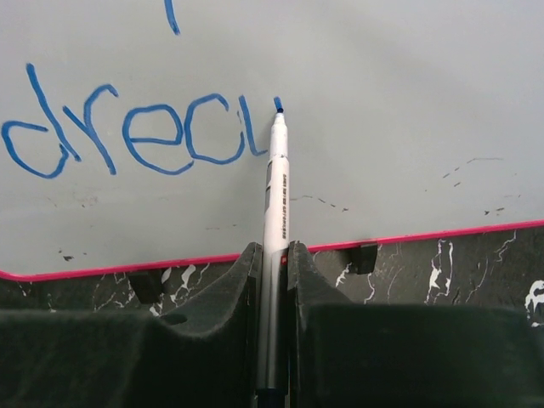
From where the picture was taken, point x=44, y=254 is about 0.241 meters away.
From where the picture was taken, point x=49, y=288 is about 0.276 meters away.
From where the picture was taken, point x=295, y=196 is about 0.225 meters away.
